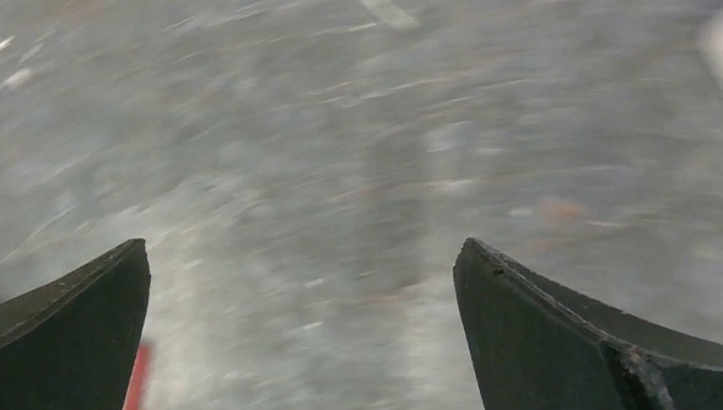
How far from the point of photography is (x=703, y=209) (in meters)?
0.31

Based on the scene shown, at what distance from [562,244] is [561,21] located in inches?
5.00

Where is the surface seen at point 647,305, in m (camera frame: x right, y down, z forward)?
(0.156, 0.055, 0.309)

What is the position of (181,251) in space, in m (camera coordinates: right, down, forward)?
(-0.107, 0.027, 0.305)

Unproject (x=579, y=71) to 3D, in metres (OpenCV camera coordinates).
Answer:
(0.123, -0.076, 0.311)

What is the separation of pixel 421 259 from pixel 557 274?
0.07m

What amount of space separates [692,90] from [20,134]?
0.39 metres

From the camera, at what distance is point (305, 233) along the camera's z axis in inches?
12.05

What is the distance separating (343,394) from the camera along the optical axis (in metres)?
0.30

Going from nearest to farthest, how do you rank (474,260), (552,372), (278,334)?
(552,372)
(474,260)
(278,334)

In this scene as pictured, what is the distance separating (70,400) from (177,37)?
260 mm

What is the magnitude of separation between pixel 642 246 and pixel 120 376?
0.929 feet

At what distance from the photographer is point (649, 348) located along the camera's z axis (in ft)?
0.26

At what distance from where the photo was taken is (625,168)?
0.31 meters

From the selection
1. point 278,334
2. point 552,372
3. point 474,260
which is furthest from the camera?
point 278,334

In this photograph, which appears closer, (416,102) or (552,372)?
(552,372)

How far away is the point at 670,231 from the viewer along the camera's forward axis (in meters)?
0.31

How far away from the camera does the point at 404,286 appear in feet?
1.00

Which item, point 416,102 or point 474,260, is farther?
point 416,102

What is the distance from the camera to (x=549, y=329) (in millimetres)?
96

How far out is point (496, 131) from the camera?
0.31 m

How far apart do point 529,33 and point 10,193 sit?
0.32 meters

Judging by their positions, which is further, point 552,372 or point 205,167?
point 205,167
